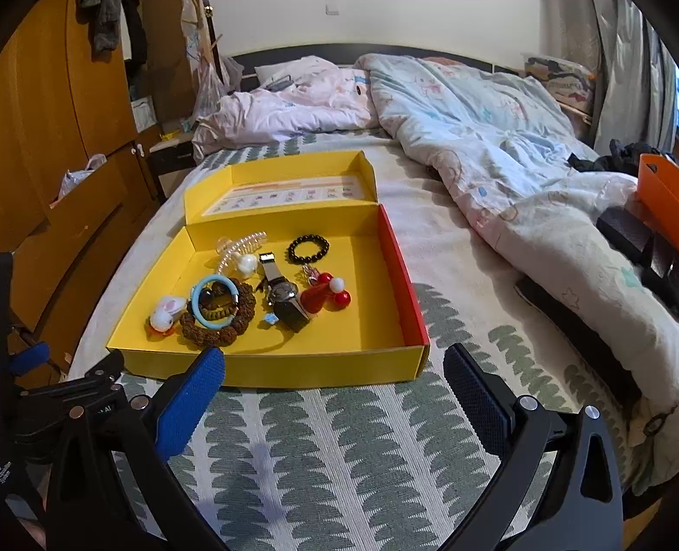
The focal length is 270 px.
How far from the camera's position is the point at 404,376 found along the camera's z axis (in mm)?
218

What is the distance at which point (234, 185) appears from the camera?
0.586 m

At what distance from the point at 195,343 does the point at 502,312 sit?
372 mm

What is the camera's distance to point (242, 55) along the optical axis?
1109 millimetres

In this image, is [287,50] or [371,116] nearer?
[371,116]

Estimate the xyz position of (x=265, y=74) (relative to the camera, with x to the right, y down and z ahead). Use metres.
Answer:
(-0.392, -1.075, 1.091)

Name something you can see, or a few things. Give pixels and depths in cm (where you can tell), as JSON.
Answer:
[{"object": "pearl clip", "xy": [239, 249], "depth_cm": 36.4}, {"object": "orange bin", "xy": [660, 189]}, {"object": "black bead bracelet", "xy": [308, 249]}, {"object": "watch", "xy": [283, 292], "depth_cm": 30.2}, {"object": "open yellow box", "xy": [270, 374], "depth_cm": 21.3}, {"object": "brown bead bracelet", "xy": [214, 329]}]

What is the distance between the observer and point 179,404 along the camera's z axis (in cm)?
6.9

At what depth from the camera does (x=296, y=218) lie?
0.396 meters

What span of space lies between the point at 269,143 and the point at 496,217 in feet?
2.485

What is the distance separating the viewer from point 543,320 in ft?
0.915

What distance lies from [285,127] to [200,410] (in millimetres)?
906

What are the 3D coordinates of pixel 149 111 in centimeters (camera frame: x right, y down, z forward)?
(-128.9, -111.3, 121.5)

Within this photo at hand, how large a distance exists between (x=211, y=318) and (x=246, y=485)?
19.4cm

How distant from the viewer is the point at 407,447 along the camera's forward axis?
0.618 feet

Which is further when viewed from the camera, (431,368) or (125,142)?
(125,142)

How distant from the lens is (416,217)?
0.442 m
